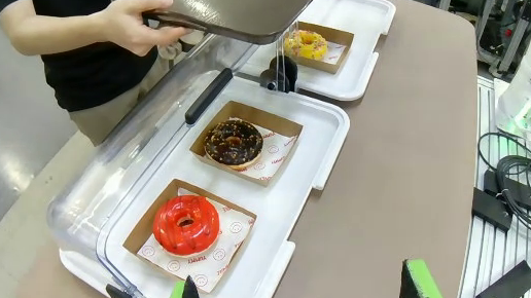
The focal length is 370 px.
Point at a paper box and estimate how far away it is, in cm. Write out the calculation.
Location: (281, 133)
Edge pixels: (207, 126), (289, 158)
Apparent size = sqrt((289 - 207)^2 + (158 - 126)^2) = 88 px
Real size: about 14.4 cm
Distance from the camera = focal length * real size / apparent size = 370 * 14.4 / 88 = 60.5 cm
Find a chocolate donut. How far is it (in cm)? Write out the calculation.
Location: (233, 143)
Edge pixels: (209, 132), (258, 153)
Apparent size = sqrt((258 - 209)^2 + (153 - 132)^2) = 53 px
Real size: about 8.9 cm
Distance from the camera = focal length * real size / apparent size = 370 * 8.9 / 53 = 62.1 cm
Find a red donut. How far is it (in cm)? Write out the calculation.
Location: (185, 229)
Edge pixels: (153, 226), (218, 226)
Apparent size = 218 - 153 = 65 px
Real size: about 8.9 cm
Distance from the camera = focal length * real size / apparent size = 370 * 8.9 / 65 = 50.7 cm
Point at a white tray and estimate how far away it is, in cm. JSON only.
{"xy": [363, 14], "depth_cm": 88.8}
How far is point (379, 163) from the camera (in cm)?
60.1
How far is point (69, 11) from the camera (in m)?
0.608
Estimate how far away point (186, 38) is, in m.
1.678
